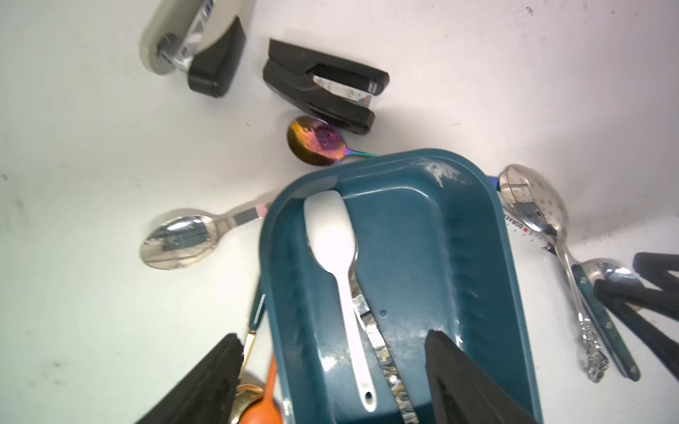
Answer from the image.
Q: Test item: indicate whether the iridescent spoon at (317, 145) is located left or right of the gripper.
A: left
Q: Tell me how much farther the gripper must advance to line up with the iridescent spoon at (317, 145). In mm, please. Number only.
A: 139
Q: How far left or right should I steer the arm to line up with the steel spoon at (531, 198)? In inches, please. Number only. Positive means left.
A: -7.1
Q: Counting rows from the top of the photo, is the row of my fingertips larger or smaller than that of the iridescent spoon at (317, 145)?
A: larger
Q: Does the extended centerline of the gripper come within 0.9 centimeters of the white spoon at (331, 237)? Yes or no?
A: no
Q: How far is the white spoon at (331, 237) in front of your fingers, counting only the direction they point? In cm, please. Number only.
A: 10.1
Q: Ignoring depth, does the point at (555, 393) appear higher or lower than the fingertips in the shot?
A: lower
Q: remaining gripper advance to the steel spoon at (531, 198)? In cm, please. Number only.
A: 13.8
